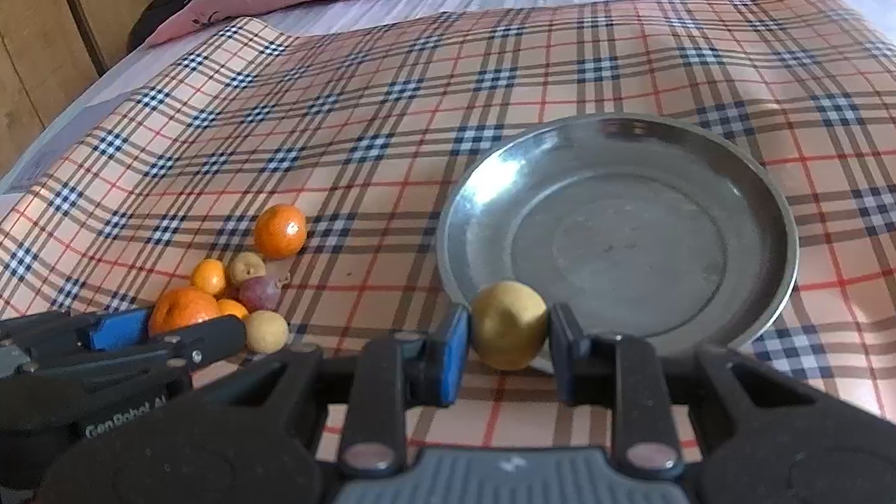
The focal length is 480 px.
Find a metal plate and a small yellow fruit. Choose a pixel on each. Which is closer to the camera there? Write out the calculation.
Metal plate: pixel (637, 220), depth ≈ 30.5 cm
Small yellow fruit: pixel (509, 313), depth ≈ 13.2 cm
Compare the depths: 13.2 < 30.5
Answer: small yellow fruit
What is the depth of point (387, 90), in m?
0.486
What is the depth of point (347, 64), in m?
0.562
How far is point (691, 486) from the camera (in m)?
0.051
